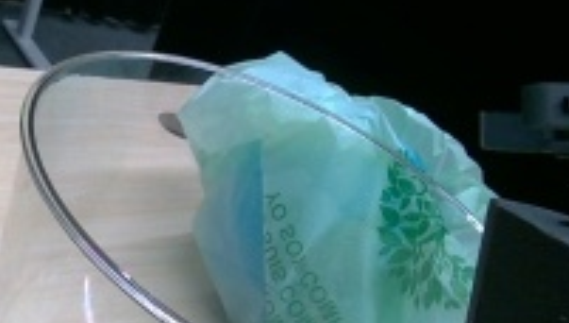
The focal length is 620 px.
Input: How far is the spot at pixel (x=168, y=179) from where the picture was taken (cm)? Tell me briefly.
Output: Roughly 21.8 cm from the viewpoint.
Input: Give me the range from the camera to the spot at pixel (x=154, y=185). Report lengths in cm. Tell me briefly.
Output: 21.4 cm from the camera.
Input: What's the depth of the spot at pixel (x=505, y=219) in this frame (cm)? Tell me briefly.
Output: That's 10.1 cm.
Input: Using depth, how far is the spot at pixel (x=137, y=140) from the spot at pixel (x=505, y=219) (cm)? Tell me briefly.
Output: Around 13.7 cm.
